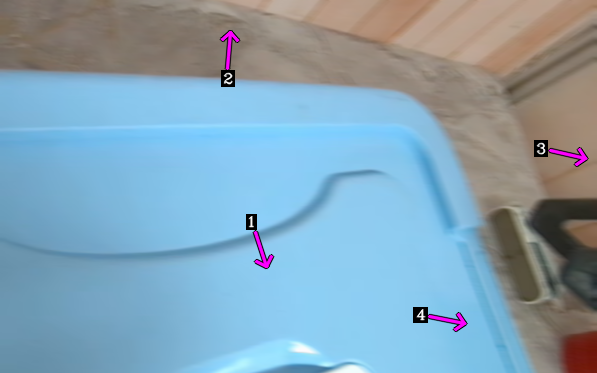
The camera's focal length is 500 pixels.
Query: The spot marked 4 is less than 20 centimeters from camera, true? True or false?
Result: false
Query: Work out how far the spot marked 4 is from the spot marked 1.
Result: 11.0 centimeters
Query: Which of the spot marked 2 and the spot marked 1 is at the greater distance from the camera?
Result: the spot marked 2
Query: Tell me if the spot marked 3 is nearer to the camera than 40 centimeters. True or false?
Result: false
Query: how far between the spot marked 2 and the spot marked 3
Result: 56.9 centimeters
